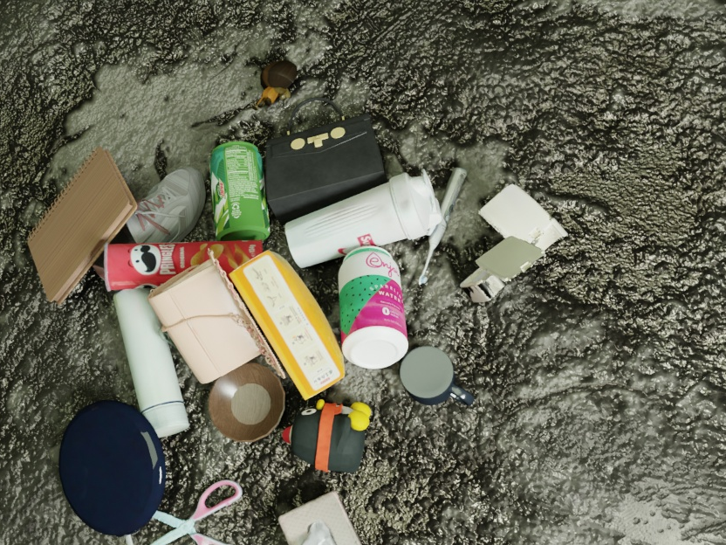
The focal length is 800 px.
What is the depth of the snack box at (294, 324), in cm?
110.4
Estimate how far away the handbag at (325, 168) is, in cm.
123.8
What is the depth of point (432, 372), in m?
1.061
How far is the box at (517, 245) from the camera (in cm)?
105.0
